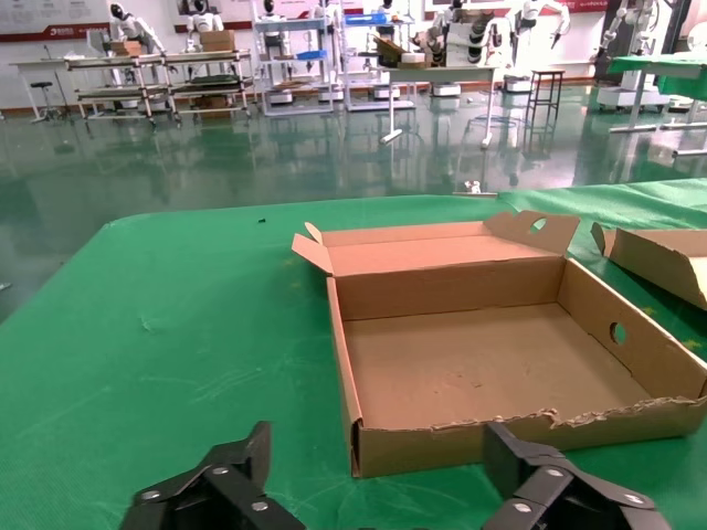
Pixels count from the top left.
Seen from the camera, the spot at (466, 488) lies at a depth of twenty-seven centimetres.
The spot at (104, 48) is at a depth of four hundred fifty-five centimetres.
The camera's distance to the spot at (449, 500) comes out to twenty-six centimetres.
